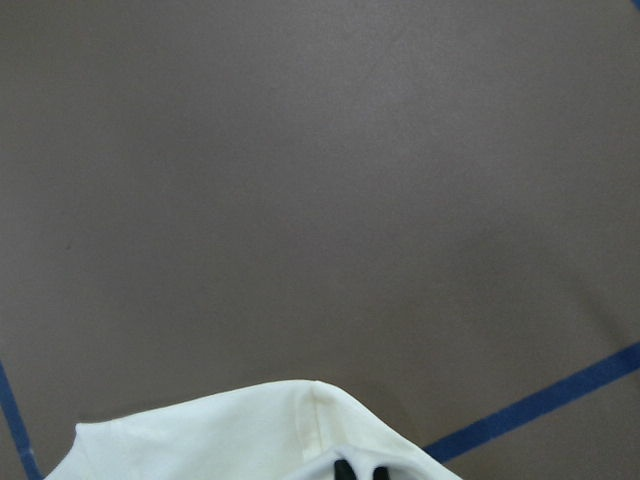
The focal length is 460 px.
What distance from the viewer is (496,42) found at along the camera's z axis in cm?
23.1

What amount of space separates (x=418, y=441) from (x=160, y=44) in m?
0.260

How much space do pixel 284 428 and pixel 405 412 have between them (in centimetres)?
5.9

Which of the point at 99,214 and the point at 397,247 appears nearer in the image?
the point at 397,247

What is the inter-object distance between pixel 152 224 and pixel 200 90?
0.267 feet

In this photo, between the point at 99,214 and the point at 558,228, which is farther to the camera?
the point at 99,214

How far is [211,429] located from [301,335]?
0.066m

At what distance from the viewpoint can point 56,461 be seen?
0.257m

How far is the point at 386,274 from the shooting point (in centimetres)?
23.0

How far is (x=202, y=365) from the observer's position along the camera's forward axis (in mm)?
245

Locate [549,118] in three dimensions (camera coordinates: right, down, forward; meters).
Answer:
(0.109, -0.058, 0.221)

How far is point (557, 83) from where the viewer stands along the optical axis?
0.730 ft

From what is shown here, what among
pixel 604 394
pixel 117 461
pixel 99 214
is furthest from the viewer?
pixel 99 214

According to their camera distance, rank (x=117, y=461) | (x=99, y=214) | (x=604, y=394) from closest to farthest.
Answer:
(x=604, y=394), (x=117, y=461), (x=99, y=214)

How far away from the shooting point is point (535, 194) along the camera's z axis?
0.219 m

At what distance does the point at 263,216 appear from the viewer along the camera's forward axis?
9.74 inches

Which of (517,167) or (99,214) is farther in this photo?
(99,214)

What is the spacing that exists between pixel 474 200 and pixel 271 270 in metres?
0.108

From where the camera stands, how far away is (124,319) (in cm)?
25.8

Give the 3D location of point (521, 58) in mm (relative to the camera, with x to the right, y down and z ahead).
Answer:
(99, -89, 227)

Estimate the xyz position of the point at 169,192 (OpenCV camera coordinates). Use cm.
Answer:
(-8.6, -2.6, 26.1)

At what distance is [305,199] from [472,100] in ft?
0.319

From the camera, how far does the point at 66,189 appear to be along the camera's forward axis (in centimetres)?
27.7
